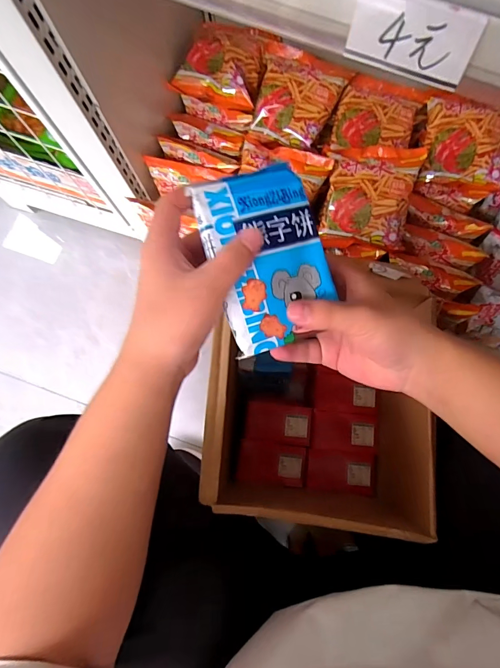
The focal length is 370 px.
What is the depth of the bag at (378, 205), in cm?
55.4
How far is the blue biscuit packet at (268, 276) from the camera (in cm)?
29.7
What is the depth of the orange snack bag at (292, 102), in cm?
57.9
